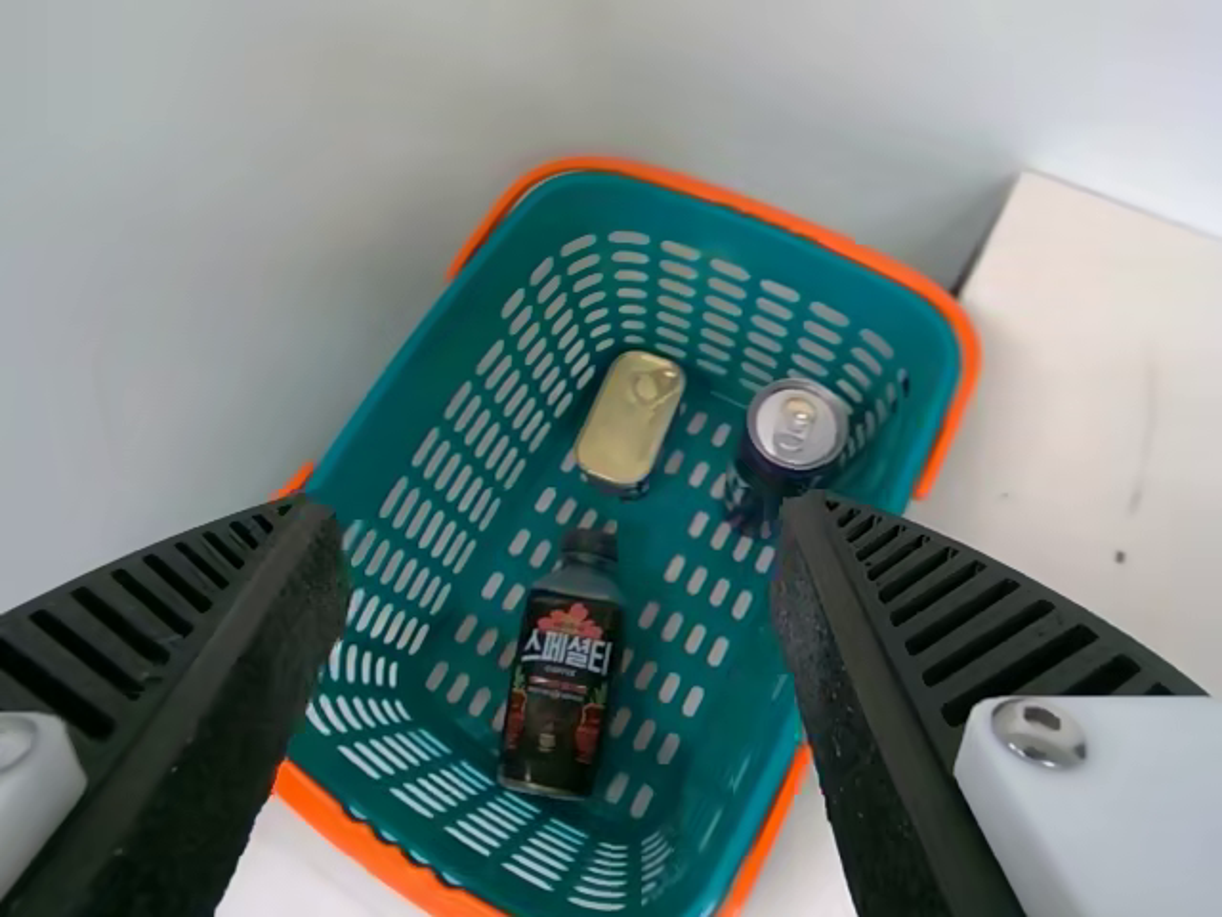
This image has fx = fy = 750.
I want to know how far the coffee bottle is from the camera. approx. 44.4 centimetres
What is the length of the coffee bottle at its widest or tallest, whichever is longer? approx. 16.1 centimetres
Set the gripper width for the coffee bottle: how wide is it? approx. 5.8 centimetres
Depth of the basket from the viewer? approx. 43.3 centimetres
